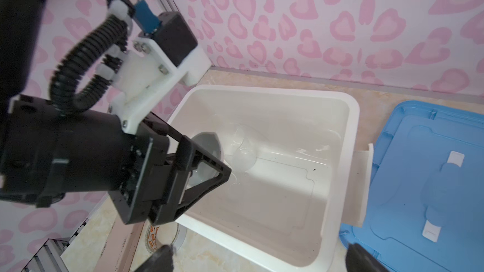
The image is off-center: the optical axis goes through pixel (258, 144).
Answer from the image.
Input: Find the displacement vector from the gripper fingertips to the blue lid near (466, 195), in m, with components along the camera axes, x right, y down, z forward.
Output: (0.340, 0.022, 0.209)
